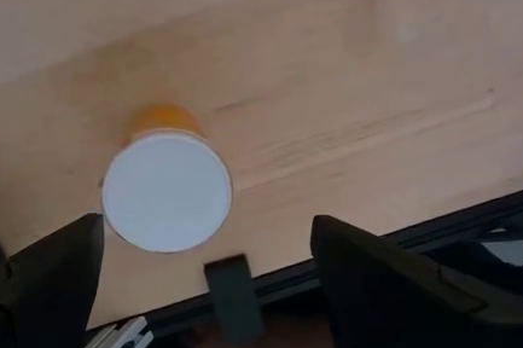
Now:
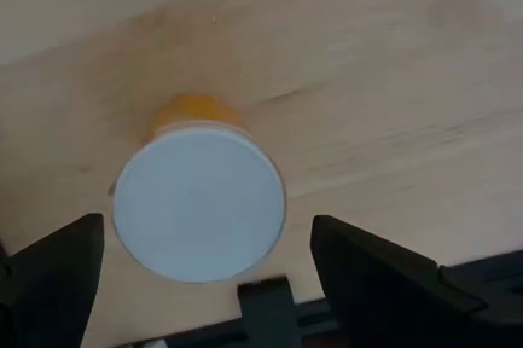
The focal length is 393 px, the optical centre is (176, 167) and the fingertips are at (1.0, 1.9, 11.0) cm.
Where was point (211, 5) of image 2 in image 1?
[174, 32]
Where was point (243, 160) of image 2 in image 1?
[197, 157]
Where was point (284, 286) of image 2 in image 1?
[242, 263]
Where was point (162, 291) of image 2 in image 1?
[140, 273]
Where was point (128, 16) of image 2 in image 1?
[103, 42]
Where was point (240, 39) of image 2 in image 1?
[198, 59]
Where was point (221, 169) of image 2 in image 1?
[182, 165]
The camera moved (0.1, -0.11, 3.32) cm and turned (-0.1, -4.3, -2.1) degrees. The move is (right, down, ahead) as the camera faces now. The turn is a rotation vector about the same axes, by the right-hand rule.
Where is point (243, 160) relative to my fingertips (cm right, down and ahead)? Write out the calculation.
Same point in image 1: (197, 157)
Lens distortion: small
Without the rotation = (197, 157) rotated by (0.1, 4.3, 2.1) degrees = (227, 158)
Shift in x = 227 − 243 = -16 px
Pixels from centre = 227 − 176 = 51 px
Depth = (focal length × move right − pixels from centre × move ahead) ÷ shift = (393 × 0.1 − 51 × 3.32) ÷ (-16) = (39.3 − 169.32) ÷ (-16) = -130.02 ÷ (-16) = 8.1 cm
Right of the camera = (x − centre x) × depth ÷ focal length = (243 − 176) × 8.1 ÷ 393 = 1.4 cm
Down from the camera = (y − centre y) × depth ÷ focal length = (160 − 167) × 8.1 ÷ 393 = -0.1 cm
From the fingertips = (right, down, depth) − fingertips = (1.4, -0.1, 8.1) − (1.0, 1.9, 11.0) = (0.4, -2.0, -2.9) cm
Between the fingers? no
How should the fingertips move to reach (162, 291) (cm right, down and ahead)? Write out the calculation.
Same point in image 1: (140, 273)
Lens distortion: small
Without the rotation = (140, 273) rotated by (0.1, 4.3, 2.1) degrees = (166, 271)
Shift in y = 271 − 291 = -20 px
Pixels from centre = 271 − 167 = 104 px
Depth = (focal length × move down − pixels from centre × move ahead) ÷ shift = (393 × (-0.11) − 104 × 3.32) ÷ (-20) = (-43.23 − 345.28) ÷ (-20) = -388.51 ÷ (-20) = 19.4 cm
Right of the camera = (x − centre x) × depth ÷ focal length = (162 − 176) × 19.4 ÷ 393 = -0.7 cm
Down from the camera = (y − centre y) × depth ÷ focal length = (291 − 167) × 19.4 ÷ 393 = 6.1 cm
From the fingertips = (right, down, depth) − fingertips = (-0.7, 6.1, 19.4) − (1.0, 1.9, 11.0) = (-1.7, 4.2, 8.4) cm
Between the fingers? no
